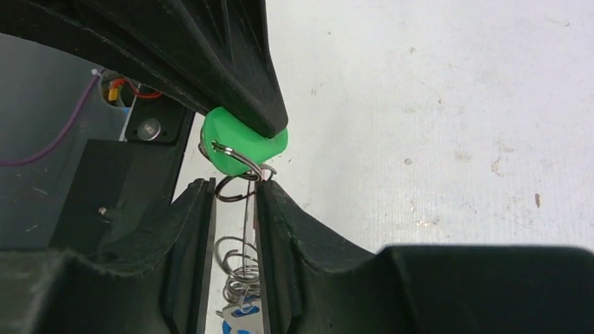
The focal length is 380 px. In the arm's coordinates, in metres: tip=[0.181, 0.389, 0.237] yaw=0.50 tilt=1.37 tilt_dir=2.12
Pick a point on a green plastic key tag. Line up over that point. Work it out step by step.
Green plastic key tag: at (222, 130)
Going straight down, the gripper lands at: (295, 276)
Gap right in the picture ≈ 0.006 m, ignoring height (the point only appears left of the landing spot because of the viewpoint)
Gap up in the picture ≈ 0.002 m
Picture right, in the arm's axes = (cos(yaw), sin(yaw)) = (cos(0.50), sin(0.50)) = (0.878, 0.479)
Picture up, in the arm's axes = (-sin(yaw), cos(yaw)) = (-0.479, 0.878)
Move = gap right · picture right + gap up · picture up = 0.006 · (0.878, 0.479) + 0.002 · (-0.479, 0.878) = (0.004, 0.005) m
Goal = tip + move = (0.181, 0.389) + (0.004, 0.005) = (0.185, 0.394) m
Distance to move = √(0.004² + 0.005²) = 0.006 m
Lined up before moving (within 0.02 m)? 0.006 < 0.02, so yes
